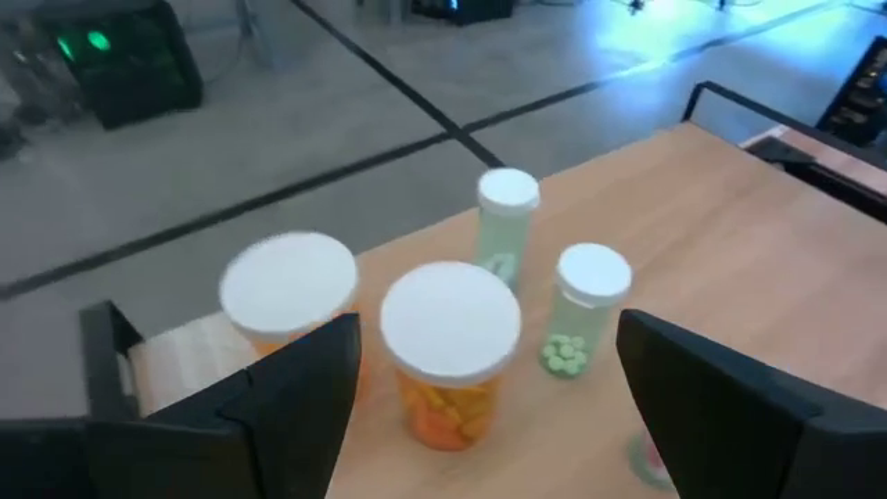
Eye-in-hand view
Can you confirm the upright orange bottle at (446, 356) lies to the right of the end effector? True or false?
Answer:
False
